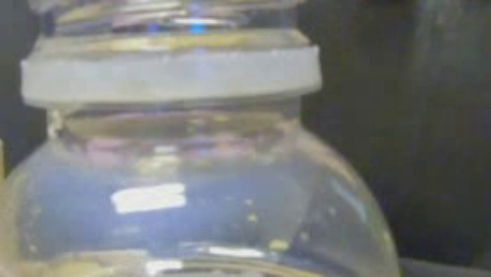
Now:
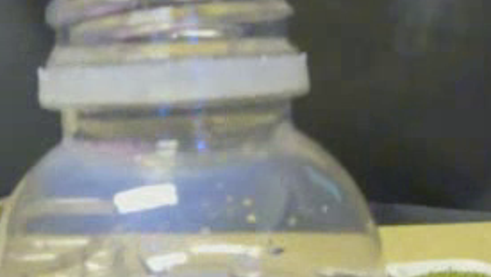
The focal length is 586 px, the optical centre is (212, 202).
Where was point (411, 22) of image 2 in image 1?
[433, 89]
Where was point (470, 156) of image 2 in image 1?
[476, 218]
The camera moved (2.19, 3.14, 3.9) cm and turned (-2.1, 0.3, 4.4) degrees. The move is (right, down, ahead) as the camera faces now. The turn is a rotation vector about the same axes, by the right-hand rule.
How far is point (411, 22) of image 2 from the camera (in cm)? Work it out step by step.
Match in image 1: (433, 89)
Lens distortion: too large to triangulate
Depth ~ 56.8 cm
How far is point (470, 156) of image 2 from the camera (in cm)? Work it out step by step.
Match in image 1: (476, 218)
Lens distortion: too large to triangulate
Depth ~ 59.3 cm
